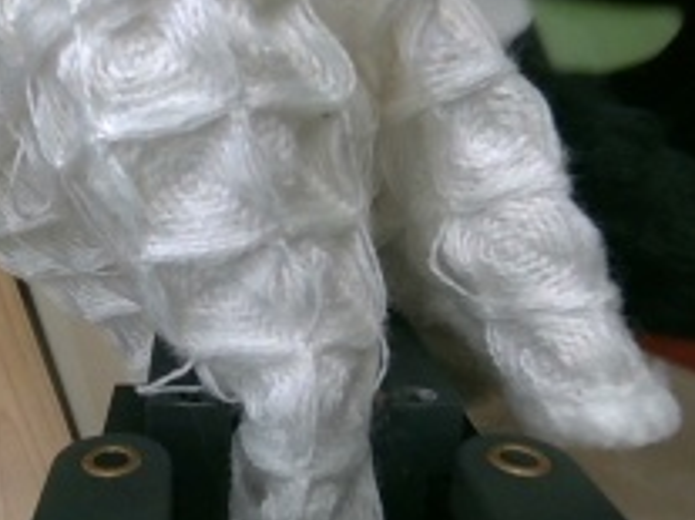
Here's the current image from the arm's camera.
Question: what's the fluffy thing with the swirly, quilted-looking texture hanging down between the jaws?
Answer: Textured fabric or yarn material

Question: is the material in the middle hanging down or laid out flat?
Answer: Hanging down, bunched up

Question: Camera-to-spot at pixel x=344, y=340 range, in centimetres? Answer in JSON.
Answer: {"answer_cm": 7.7}

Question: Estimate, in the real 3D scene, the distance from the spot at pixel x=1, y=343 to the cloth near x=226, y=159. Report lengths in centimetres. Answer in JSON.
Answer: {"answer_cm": 22.4}

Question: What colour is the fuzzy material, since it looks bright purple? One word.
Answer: White

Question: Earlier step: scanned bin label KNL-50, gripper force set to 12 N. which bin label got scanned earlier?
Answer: The bin label scanned earlier was KNL-50.

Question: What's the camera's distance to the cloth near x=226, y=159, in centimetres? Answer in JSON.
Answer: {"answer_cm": 7.2}

